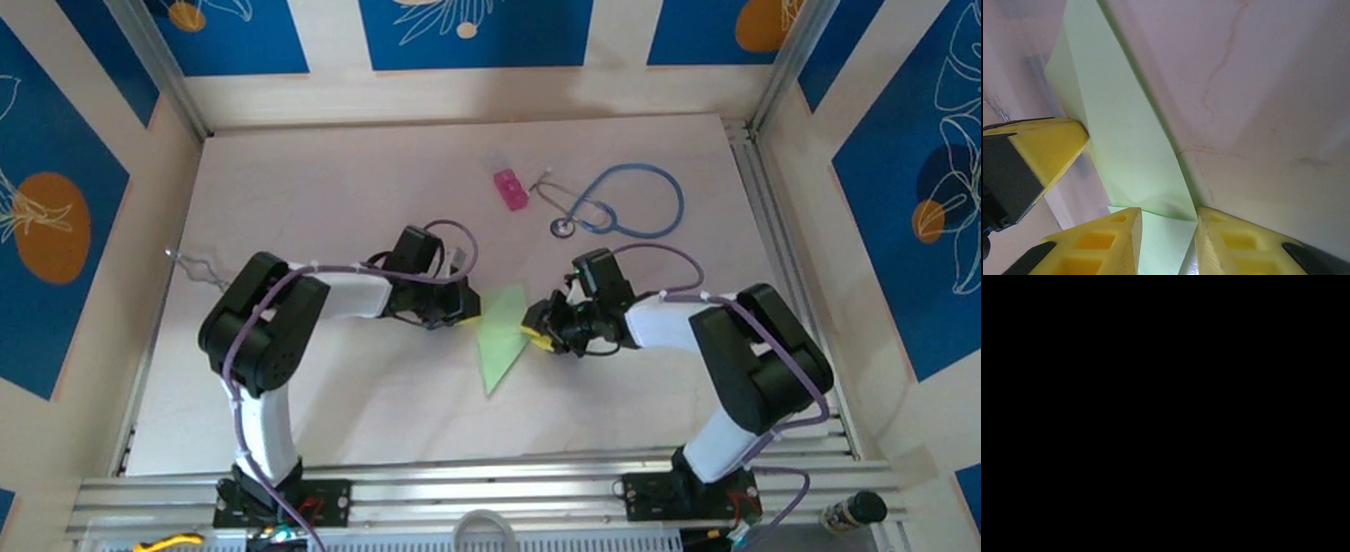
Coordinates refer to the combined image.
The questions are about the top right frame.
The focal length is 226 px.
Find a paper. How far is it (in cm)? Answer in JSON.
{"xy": [1121, 131], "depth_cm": 11.4}
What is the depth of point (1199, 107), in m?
0.069
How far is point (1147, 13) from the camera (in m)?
0.068
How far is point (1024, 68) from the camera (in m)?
0.199
